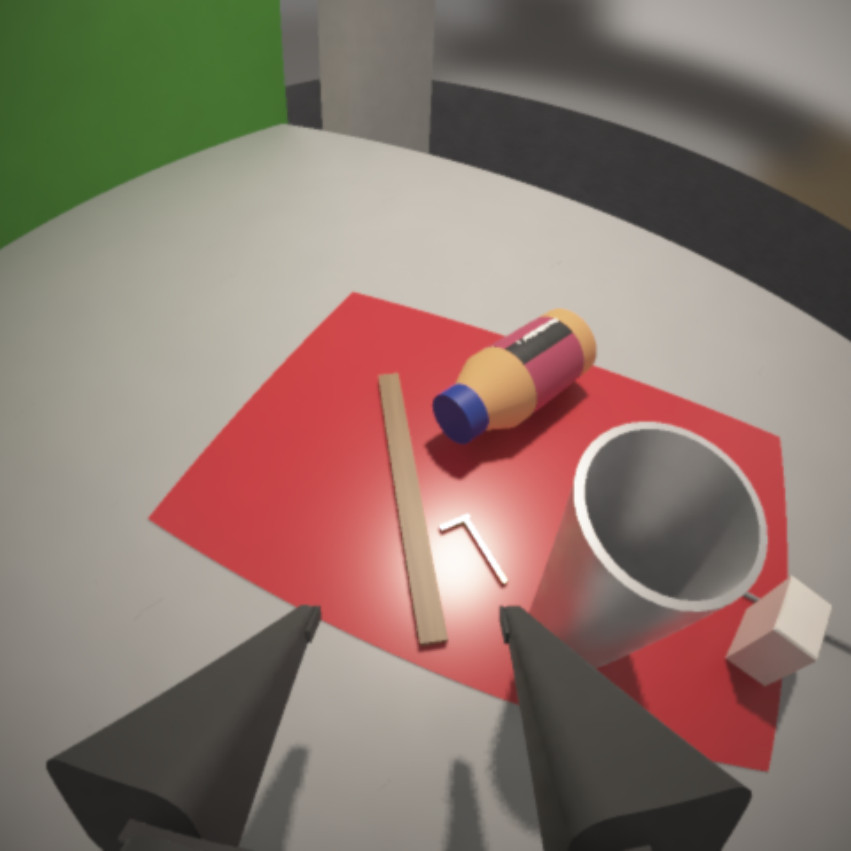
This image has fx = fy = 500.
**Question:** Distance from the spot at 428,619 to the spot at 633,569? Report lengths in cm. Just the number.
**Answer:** 9.2

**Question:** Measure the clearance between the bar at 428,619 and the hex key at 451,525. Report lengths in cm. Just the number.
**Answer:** 0.6

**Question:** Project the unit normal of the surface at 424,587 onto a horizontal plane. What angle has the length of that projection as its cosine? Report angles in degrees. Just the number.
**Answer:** 90

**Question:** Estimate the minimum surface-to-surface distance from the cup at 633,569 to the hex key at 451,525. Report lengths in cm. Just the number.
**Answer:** 1.5

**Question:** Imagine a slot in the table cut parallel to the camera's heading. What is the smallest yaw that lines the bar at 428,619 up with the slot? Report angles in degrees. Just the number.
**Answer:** 12

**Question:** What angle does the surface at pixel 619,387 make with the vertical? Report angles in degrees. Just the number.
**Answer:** 90

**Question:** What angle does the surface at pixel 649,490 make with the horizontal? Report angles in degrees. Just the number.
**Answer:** 84

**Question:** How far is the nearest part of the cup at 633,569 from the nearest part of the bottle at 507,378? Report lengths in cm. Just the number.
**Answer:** 7.9

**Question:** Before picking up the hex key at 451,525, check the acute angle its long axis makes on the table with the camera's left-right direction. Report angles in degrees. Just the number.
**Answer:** 63

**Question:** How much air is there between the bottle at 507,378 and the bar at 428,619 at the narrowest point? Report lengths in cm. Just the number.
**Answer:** 1.7

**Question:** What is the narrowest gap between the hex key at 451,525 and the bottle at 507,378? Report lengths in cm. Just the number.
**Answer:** 3.8

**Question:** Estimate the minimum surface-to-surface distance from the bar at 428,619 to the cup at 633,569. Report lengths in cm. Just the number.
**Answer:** 3.6

